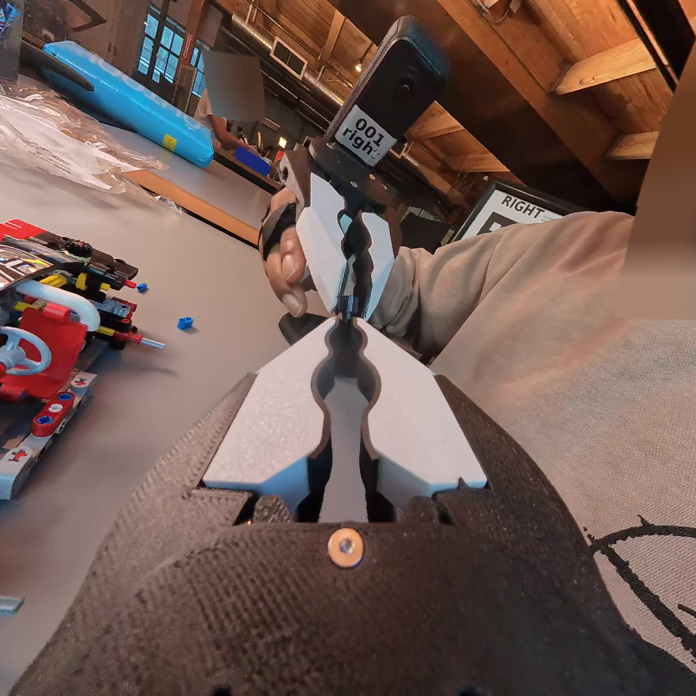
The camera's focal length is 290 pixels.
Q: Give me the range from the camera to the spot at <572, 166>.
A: Looks like 376.2 cm.
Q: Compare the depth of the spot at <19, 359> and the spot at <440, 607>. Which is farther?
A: The spot at <19, 359>, it's more distant.
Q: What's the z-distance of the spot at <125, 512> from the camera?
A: The depth is 5.9 cm.
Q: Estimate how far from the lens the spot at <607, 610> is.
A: The spot at <607, 610> sits about 4.7 cm away.
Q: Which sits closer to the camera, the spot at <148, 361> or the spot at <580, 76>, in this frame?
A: That's the spot at <148, 361>.
